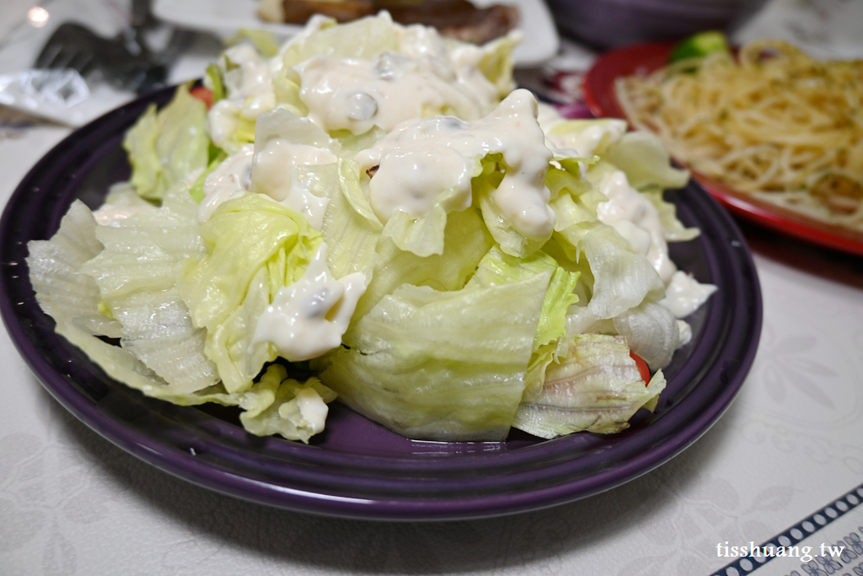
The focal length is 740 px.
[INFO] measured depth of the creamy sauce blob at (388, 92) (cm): 26.1
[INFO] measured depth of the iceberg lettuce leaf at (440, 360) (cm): 21.3
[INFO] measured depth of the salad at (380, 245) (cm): 22.2
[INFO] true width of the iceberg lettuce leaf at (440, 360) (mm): 60
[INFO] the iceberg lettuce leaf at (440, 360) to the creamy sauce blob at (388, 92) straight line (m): 0.103
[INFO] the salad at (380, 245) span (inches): 8.2
